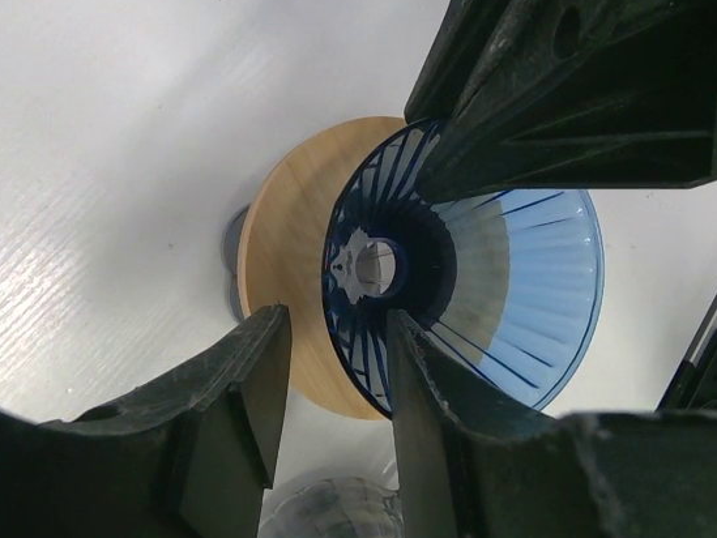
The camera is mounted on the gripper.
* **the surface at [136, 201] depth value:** 24 centimetres
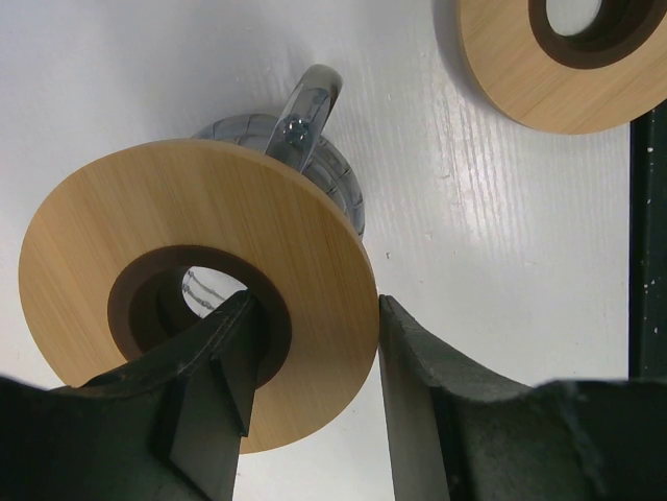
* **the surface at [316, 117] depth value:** 14 centimetres
